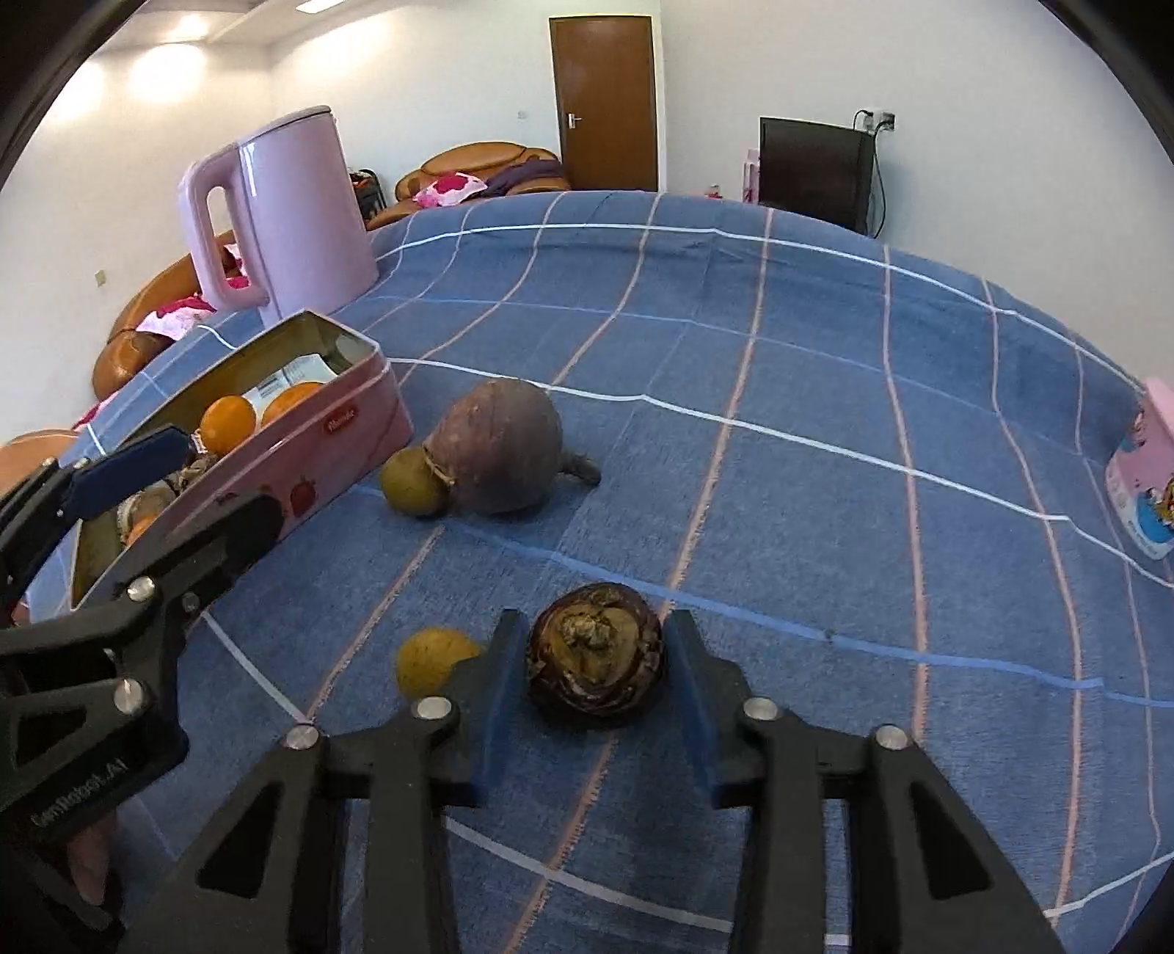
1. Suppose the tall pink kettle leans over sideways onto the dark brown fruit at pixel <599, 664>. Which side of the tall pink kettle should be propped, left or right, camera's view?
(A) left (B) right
(B)
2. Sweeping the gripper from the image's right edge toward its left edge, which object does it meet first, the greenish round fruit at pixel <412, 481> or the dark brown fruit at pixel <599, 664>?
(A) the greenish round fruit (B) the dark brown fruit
(B)
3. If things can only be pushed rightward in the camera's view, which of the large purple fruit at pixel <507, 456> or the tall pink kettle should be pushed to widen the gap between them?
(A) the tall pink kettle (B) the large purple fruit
(B)
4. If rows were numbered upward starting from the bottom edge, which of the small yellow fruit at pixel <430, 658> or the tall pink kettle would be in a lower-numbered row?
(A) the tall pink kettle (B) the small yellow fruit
(B)
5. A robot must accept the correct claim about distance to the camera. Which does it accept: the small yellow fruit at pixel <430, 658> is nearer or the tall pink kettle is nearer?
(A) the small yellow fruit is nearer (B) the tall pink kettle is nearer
(A)
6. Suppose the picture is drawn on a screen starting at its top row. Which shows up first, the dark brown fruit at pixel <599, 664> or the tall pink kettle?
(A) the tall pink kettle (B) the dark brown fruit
(A)
